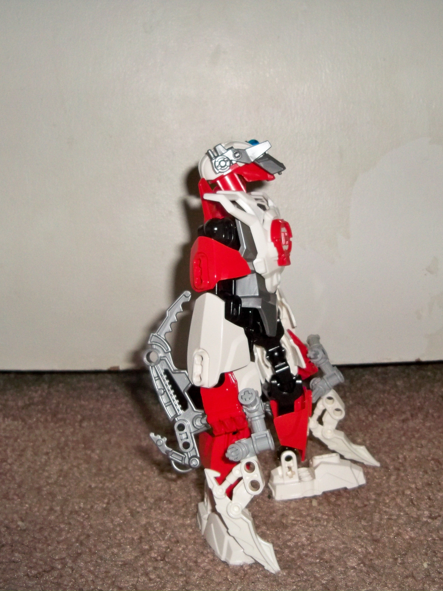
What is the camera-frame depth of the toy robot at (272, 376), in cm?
38.6
